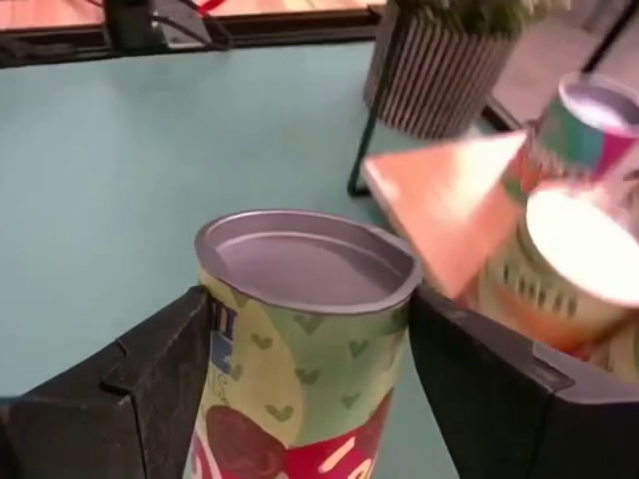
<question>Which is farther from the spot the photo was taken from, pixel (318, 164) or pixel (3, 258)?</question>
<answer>pixel (318, 164)</answer>
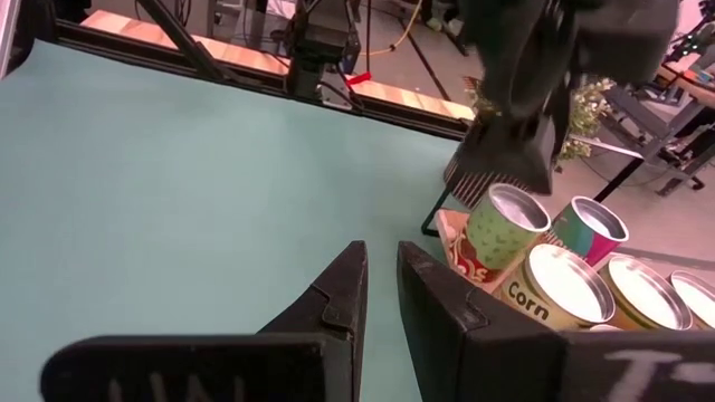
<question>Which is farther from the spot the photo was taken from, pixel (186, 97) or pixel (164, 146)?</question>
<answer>pixel (186, 97)</answer>
